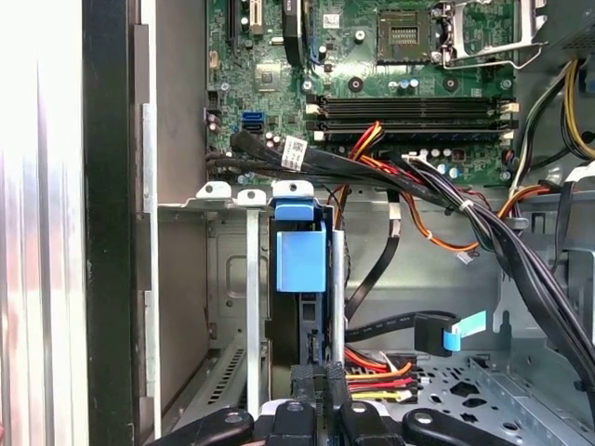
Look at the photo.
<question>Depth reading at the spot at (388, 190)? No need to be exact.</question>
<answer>About 25 cm.</answer>
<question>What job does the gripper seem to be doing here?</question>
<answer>It seems to be working inside an open computer, reaching toward a part with a blue plastic piece, perhaps to remove or install it.</answer>
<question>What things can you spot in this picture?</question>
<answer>I can see a metal case, a green circuit board, black memory slots, black and colored cables, a blue plastic piece, a black connector with a blue tab, and a black gripper.</answer>
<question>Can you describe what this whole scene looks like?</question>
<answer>This is a view into an open metal computer case, with a green circuit board at the top and bundles of black and colored wires running across the right side. A bright blue plastic piece sits near the middle, just beyond a black gripper at the bottom edge. A pale, shiny striped surface lies outside the case on the left.</answer>
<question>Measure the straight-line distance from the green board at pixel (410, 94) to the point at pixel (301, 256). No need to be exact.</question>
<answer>About 20 cm.</answer>
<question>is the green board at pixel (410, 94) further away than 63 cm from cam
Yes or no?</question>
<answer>No.</answer>
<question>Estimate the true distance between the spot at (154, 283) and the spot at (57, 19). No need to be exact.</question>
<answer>About 30 cm.</answer>
